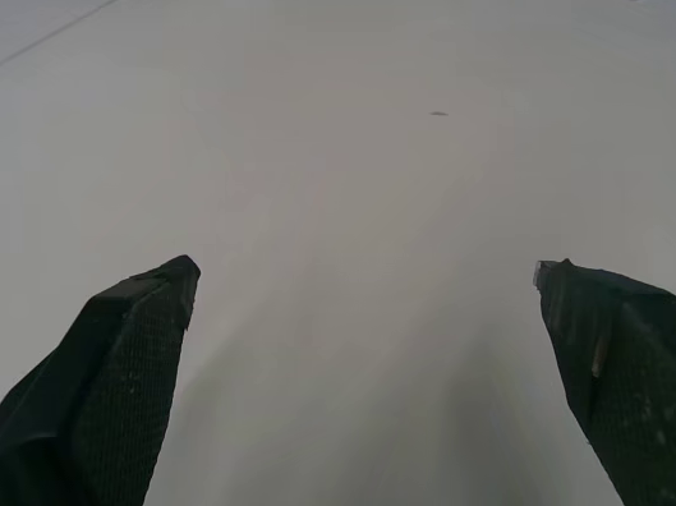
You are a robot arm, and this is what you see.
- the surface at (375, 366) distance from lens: 14 cm.
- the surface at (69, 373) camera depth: 6 cm.
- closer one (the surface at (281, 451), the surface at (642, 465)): The surface at (642, 465).
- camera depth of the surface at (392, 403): 13 cm.
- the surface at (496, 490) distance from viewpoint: 10 cm.
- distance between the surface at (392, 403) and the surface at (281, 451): 3 cm.
